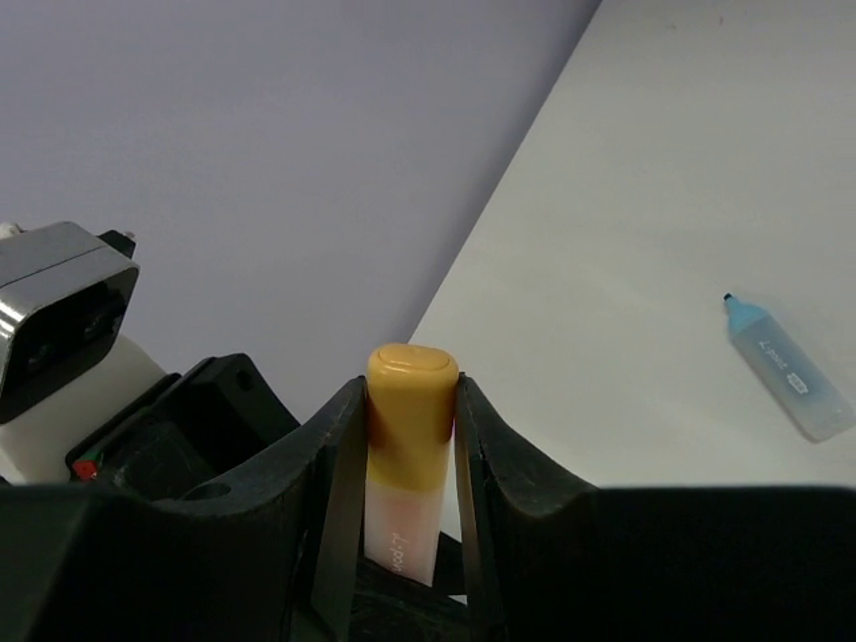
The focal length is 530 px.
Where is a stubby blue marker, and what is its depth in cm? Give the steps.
Pixel: (809, 397)
Edge pixels: (764, 383), (800, 351)
Apparent size = √((800 − 764)² + (383 − 351)²) = 48 px
Physical size ≈ 2.5 cm
Depth = focal length × physical size ÷ apparent size = 530 × 2.5 ÷ 48 = 27.6 cm
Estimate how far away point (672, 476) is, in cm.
31.7
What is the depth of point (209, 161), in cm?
48.6
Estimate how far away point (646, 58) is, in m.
0.486
